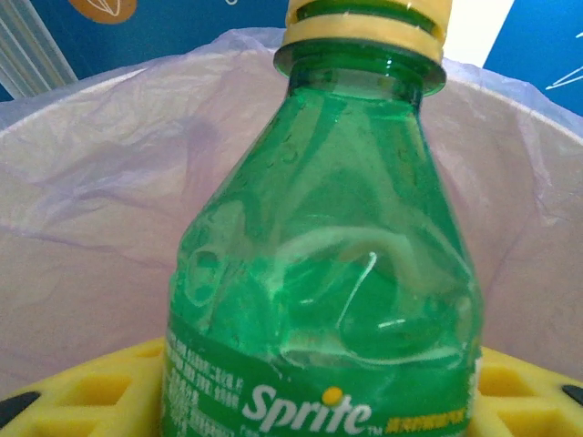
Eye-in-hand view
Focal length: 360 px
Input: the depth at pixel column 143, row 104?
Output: 14.7 cm, roughly.
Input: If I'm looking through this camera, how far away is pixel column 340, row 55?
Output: I'd say 6.7 cm.
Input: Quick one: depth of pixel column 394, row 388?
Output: It's roughly 4.9 cm from the lens.
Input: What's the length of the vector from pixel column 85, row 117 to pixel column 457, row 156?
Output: ~15.7 cm
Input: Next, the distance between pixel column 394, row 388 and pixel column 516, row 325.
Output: Around 15.8 cm.
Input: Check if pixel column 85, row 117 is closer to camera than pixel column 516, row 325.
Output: yep
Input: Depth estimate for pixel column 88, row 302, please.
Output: It's about 18.7 cm away.
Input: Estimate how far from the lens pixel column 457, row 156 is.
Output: Around 15.8 cm.
